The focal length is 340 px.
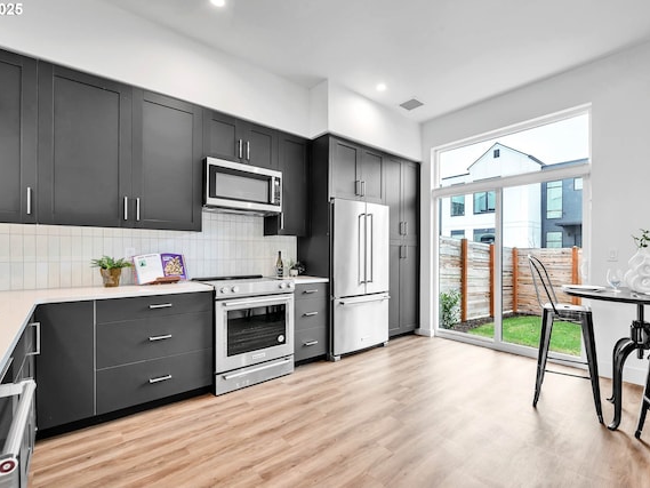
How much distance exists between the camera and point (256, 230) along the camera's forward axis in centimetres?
381

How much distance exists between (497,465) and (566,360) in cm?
227

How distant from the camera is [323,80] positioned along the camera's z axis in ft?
12.4

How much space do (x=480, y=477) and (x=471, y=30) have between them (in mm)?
3239

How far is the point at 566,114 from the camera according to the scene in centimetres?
355

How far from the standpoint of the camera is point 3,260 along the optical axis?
8.22ft

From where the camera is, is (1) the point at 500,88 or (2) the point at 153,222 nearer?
(2) the point at 153,222

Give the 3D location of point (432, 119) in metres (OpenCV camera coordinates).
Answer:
(1.50, -1.73, 4.73)

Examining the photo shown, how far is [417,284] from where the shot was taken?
15.9ft

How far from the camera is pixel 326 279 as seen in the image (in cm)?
372

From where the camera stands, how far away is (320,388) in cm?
297

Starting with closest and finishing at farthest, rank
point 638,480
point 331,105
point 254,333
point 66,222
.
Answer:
point 638,480 < point 66,222 < point 254,333 < point 331,105

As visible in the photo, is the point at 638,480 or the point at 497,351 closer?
the point at 638,480

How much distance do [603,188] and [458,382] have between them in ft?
7.53

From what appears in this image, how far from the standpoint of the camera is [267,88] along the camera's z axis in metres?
3.60

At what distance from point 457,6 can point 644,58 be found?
1.87 m

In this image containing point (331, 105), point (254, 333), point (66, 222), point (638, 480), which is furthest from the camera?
point (331, 105)

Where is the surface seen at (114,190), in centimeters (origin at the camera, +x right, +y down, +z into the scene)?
(-162, -41, 271)

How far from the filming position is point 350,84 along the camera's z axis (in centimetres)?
385

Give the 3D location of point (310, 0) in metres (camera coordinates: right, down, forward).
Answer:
(-0.11, -1.83, 2.59)

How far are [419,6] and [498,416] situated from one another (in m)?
3.09

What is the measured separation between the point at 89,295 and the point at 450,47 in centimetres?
352

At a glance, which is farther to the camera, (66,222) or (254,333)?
(254,333)
